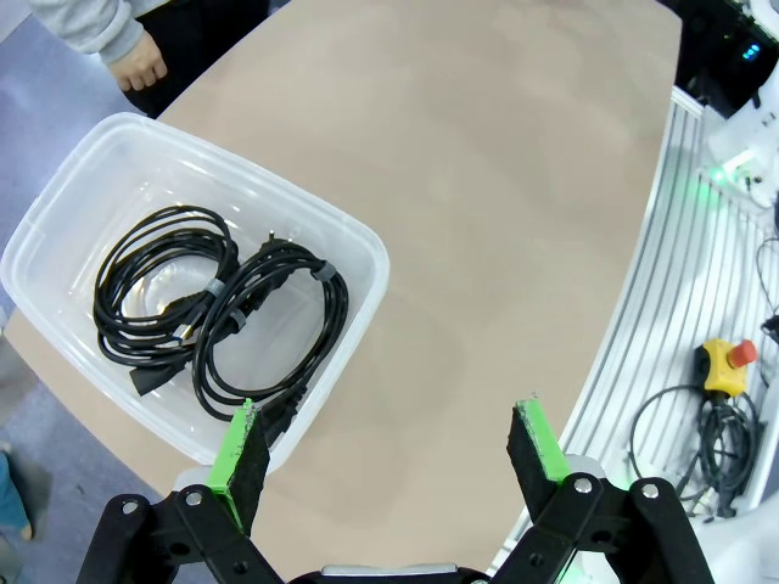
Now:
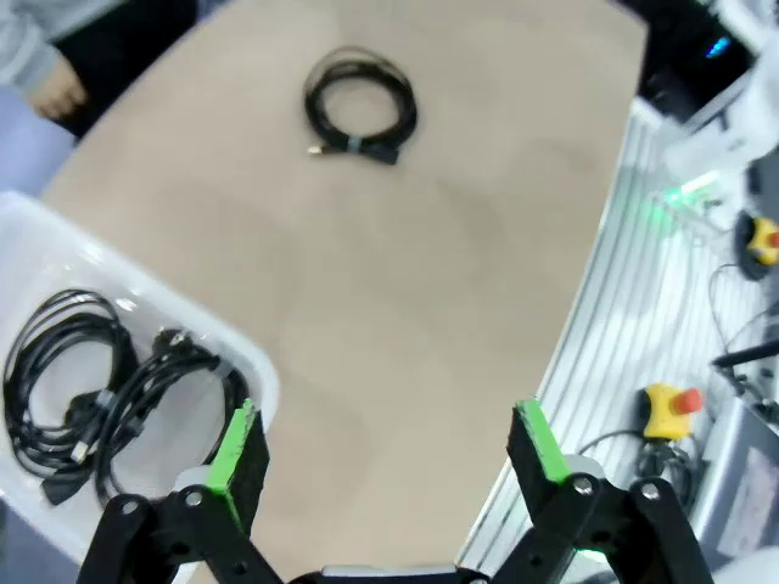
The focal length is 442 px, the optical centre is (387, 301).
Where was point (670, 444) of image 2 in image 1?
[729, 402]
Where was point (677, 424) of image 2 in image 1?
[736, 376]
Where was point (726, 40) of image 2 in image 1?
[757, 46]
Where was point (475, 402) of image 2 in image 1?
[555, 323]
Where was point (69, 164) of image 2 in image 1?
[168, 113]
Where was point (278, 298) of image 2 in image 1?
[373, 223]
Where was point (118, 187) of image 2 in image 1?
[219, 131]
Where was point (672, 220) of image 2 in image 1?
[718, 197]
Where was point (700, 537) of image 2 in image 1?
[761, 496]
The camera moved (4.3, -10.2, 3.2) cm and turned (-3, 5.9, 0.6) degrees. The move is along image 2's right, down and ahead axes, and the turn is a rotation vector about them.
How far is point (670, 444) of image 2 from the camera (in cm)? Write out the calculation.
Match in image 1: (729, 402)
Lens distortion: too large to triangulate
Estimated depth ~ 58.7 cm
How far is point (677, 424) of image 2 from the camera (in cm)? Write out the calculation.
Match in image 1: (736, 376)
Lens distortion: too large to triangulate
Estimated depth ~ 54.7 cm
